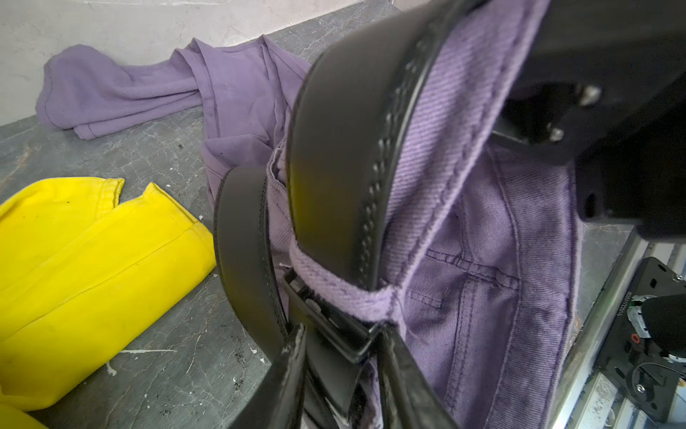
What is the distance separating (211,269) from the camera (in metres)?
0.29

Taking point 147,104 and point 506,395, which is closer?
point 506,395

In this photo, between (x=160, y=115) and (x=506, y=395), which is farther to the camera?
(x=160, y=115)

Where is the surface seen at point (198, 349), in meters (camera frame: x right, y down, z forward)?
(-0.153, 0.144, 0.254)

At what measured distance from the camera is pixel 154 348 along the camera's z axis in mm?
251

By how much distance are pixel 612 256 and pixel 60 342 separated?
2.269ft

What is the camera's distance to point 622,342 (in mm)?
293

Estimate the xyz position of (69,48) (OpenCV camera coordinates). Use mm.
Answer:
(-391, -209, 342)

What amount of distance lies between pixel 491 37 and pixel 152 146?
17.55 inches

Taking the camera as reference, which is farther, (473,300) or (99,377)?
(99,377)

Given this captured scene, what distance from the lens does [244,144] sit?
33.8cm

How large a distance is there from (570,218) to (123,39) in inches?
23.32

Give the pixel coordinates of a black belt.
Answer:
[334,148]

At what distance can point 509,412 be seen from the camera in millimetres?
130

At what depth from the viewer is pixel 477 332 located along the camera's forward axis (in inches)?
5.73

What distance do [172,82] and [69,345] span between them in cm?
35.0

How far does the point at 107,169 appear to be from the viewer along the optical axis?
336mm

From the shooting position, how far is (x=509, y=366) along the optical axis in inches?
5.16
